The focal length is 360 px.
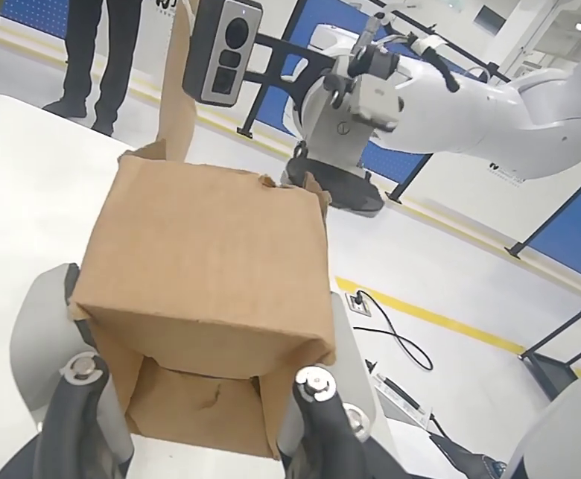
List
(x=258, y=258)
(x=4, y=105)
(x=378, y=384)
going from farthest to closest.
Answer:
(x=378, y=384)
(x=4, y=105)
(x=258, y=258)

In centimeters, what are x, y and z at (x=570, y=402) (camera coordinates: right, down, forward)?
(29.9, 17.3, 41.2)

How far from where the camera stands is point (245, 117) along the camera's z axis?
3.105 metres

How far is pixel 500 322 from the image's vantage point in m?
2.494

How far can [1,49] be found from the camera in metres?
2.247

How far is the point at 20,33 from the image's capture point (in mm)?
2446

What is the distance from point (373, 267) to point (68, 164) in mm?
2028

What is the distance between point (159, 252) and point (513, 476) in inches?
26.27

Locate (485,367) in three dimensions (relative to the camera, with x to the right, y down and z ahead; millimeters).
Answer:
(986, 653, 1963)

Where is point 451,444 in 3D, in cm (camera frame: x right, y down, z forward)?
(35.6, 44.6, 80.3)

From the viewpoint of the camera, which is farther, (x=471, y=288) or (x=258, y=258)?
(x=471, y=288)

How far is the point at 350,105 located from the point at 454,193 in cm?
382.1

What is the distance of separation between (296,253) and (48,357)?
3.20 inches

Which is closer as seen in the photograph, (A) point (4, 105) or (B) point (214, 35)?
(B) point (214, 35)

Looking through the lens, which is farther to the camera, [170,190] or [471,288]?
[471,288]

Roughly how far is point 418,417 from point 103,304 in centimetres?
141.9

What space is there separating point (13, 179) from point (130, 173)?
0.351m

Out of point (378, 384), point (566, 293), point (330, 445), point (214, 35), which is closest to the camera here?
point (330, 445)

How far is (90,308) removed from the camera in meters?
0.093

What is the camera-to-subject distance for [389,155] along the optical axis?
11.372ft

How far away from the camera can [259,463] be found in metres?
0.262

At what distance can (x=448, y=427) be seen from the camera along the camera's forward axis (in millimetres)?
1454

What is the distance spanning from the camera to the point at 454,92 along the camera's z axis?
1.089 feet
